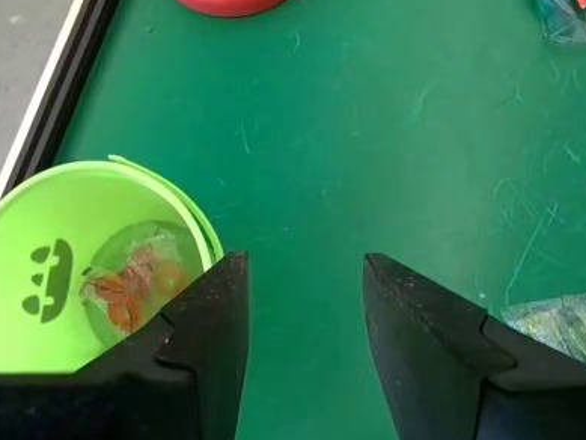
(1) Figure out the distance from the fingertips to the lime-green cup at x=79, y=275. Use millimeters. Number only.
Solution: 299
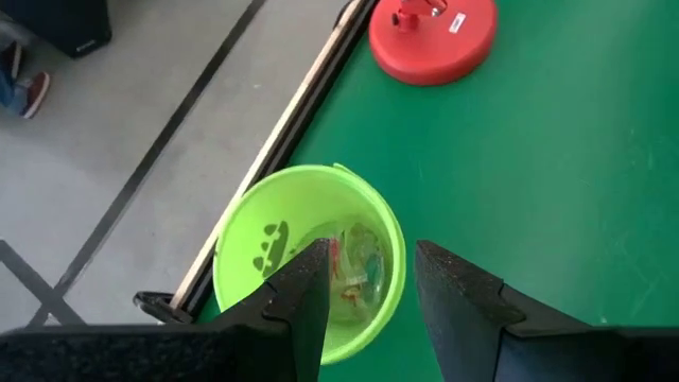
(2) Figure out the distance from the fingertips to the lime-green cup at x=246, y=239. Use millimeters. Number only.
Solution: 219
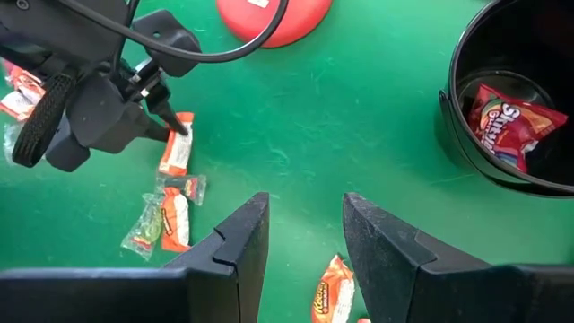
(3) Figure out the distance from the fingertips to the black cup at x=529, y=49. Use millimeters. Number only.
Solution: 286
